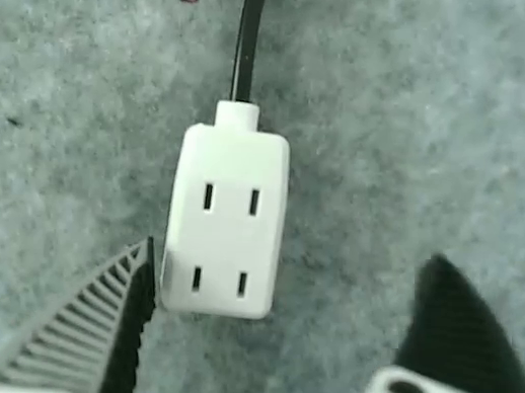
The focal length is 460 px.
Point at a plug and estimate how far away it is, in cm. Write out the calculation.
Position in the image: (229, 190)
Endpoints: (213, 314), (242, 102)
Size in the image = √((242 − 213)² + (314 − 102)²) = 214 px
Real size ≈ 5.7 cm
Distance = focal length × real size ÷ size in the image = 460 × 5.7 ÷ 214 = 12.3 cm
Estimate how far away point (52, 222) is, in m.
0.133
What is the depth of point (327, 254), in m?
0.145
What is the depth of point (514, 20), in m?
0.149
